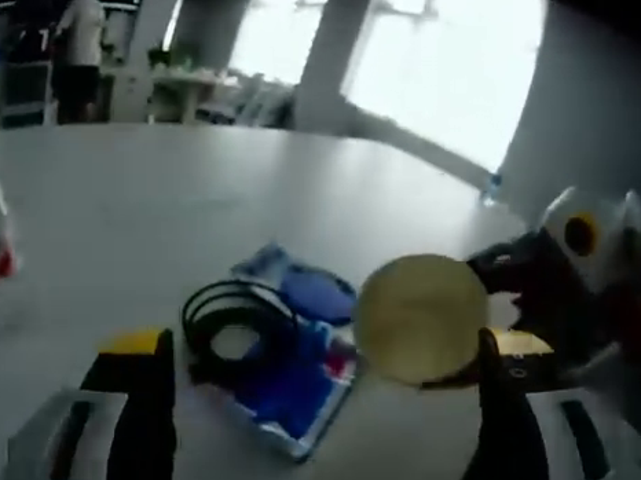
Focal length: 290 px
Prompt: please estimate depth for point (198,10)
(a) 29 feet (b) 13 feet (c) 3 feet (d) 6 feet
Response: b

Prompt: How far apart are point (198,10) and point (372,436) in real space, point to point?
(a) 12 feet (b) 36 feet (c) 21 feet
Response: c

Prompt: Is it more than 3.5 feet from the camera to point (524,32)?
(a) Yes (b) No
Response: a

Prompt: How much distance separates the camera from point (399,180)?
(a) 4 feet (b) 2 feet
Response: a

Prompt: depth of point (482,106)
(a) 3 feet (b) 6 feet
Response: b

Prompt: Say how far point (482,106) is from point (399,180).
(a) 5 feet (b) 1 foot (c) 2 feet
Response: a

